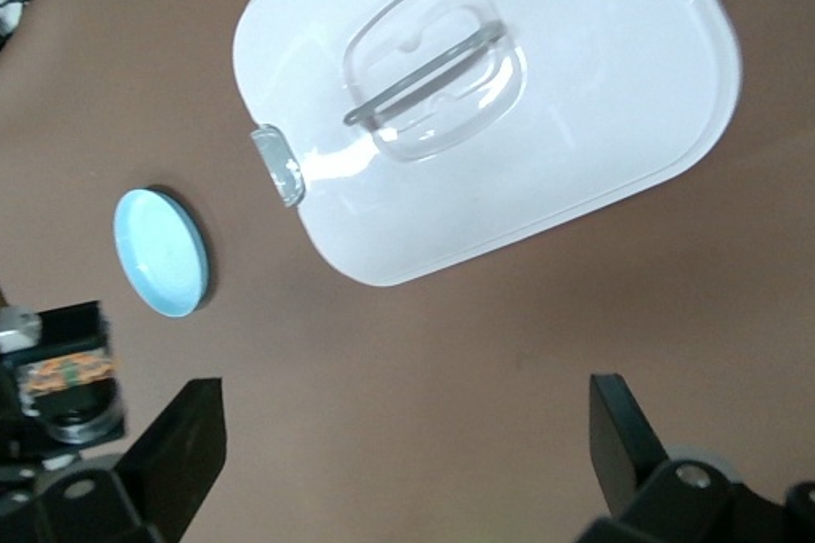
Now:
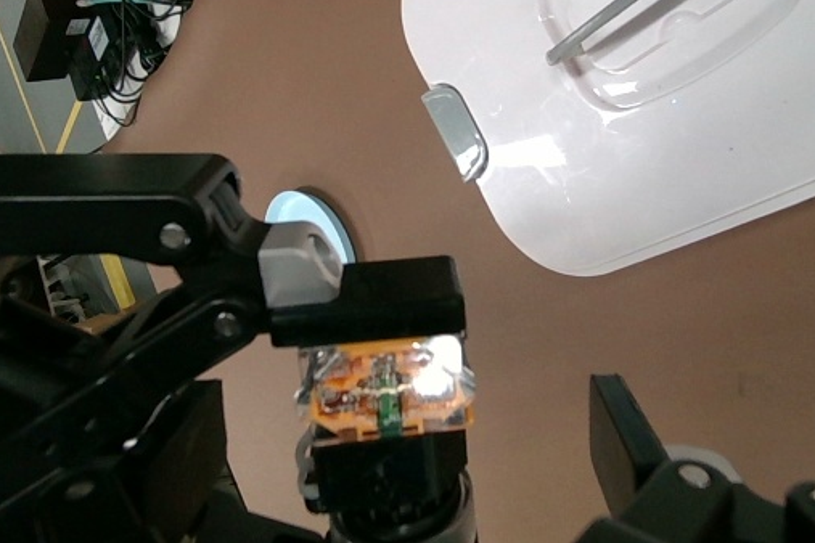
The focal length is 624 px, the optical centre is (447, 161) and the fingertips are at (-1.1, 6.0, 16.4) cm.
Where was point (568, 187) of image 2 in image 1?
[366, 217]
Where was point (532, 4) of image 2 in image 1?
[338, 69]
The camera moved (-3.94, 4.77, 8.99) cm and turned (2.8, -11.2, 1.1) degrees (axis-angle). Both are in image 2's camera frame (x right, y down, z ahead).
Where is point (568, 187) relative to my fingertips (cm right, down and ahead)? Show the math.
In image 1: (366, 217)
Lens distortion: small
Without the rotation = (366, 217) rotated by (-2.8, 11.2, -1.1) degrees = (490, 248)
Disparity in x = 490 - 568 = -78 px
Pixels from centre = 490 - 447 = 43 px
Depth = (focal length × move right - pixels from centre × move ahead) / disparity = (624 × (-3.94) - 43 × 8.99) / (-78) = (-2458.56 - 386.57) / (-78) = -2845.13 / (-78) = 36.5 cm
Right of the camera = (x - centre x) × depth / focal length = (568 - 447) × 36.5 / 624 = 7.1 cm
Down from the camera = (y - centre y) × depth / focal length = (187 - 161) × 36.5 / 624 = 1.5 cm
From the fingertips = (right, down, depth) - fingertips = (7.1, 1.5, 36.5) - (-1.1, 6.0, 16.4) = (8.2, -4.5, 20.1) cm
If I closed now, would that point be between the fingertips? no
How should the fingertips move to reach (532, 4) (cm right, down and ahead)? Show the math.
In image 1: (338, 69)
Lens distortion: small
Without the rotation = (338, 69) rotated by (-2.8, 11.2, -1.1) degrees = (460, 102)
Disparity in y = 102 - 4 = 98 px
Pixels from centre = 102 - 161 = -59 px
Depth = (focal length × move down - pixels from centre × move ahead) / disparity = (624 × 4.77 - (-59) × 8.99) / 98 = (2976.48 - (-530.41)) / 98 = 3506.89 / 98 = 35.8 cm
Right of the camera = (x - centre x) × depth / focal length = (532 - 447) × 35.8 / 624 = 4.9 cm
Down from the camera = (y - centre y) × depth / focal length = (4 - 161) × 35.8 / 624 = -9.0 cm
From the fingertips = (right, down, depth) - fingertips = (4.9, -9.0, 35.8) - (-1.1, 6.0, 16.4) = (6.0, -15.0, 19.4) cm
If I closed now, would that point be between the fingertips? no
